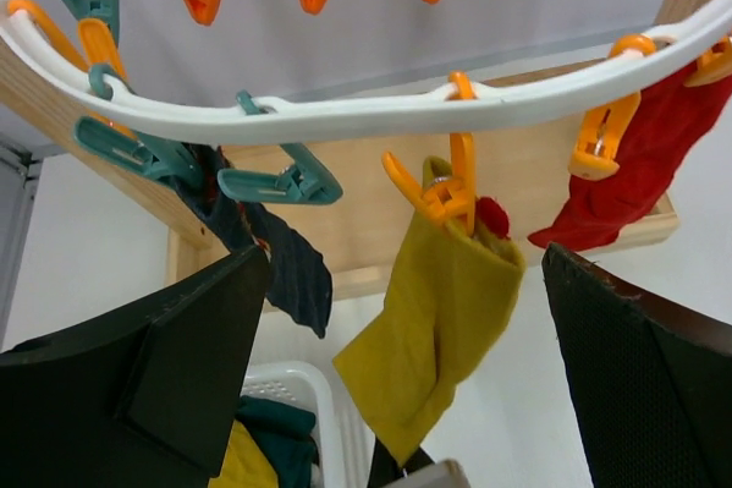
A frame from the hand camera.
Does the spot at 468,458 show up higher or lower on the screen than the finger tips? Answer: lower
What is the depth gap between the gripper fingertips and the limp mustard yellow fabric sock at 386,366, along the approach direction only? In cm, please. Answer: about 1.9 cm
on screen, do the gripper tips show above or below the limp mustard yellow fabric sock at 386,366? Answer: above
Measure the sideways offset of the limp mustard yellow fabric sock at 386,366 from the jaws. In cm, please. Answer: left by 0.7 cm
